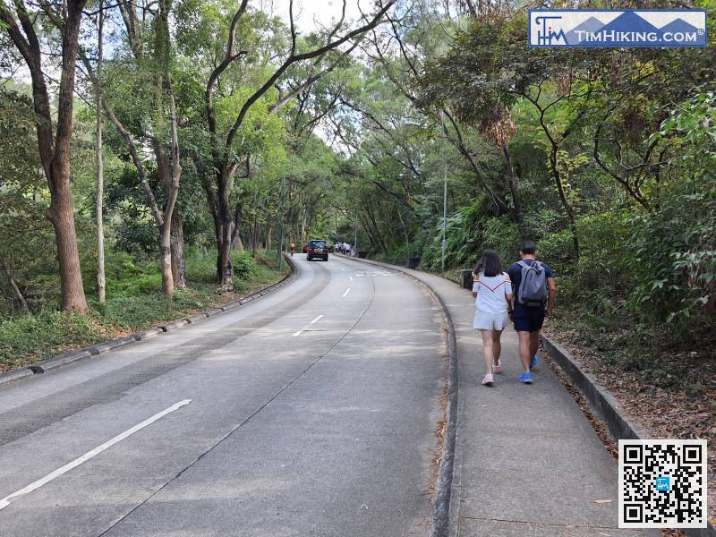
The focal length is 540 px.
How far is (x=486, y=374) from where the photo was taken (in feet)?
24.5

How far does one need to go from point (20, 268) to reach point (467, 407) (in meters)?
16.7

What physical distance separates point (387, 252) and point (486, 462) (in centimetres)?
4912

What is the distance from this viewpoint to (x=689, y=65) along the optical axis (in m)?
7.62

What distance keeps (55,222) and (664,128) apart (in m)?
12.3

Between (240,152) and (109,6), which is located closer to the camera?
(109,6)

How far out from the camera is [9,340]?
1038 cm

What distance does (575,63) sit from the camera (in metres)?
9.31

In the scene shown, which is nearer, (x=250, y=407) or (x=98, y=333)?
(x=250, y=407)

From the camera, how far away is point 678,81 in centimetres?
789

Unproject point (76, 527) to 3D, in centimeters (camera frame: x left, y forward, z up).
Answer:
(201, 388, -185)

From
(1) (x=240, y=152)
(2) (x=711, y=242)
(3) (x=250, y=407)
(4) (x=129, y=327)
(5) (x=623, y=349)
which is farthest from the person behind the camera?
(1) (x=240, y=152)

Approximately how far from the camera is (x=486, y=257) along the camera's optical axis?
24.0ft

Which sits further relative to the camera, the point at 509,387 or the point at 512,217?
the point at 512,217

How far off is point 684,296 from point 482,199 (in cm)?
2019

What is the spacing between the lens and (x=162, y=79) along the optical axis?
1587 centimetres

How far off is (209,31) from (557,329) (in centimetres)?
1272

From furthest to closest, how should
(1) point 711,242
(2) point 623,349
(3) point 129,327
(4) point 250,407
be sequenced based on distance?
(3) point 129,327, (2) point 623,349, (4) point 250,407, (1) point 711,242

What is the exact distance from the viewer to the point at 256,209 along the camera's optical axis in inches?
1391

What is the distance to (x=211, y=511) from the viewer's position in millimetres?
4074

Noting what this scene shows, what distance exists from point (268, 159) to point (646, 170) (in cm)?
1885

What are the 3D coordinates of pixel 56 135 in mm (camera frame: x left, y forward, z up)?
(6704, 12102, 2959)

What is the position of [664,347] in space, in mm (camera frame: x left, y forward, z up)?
(-4266, 7566, -1102)
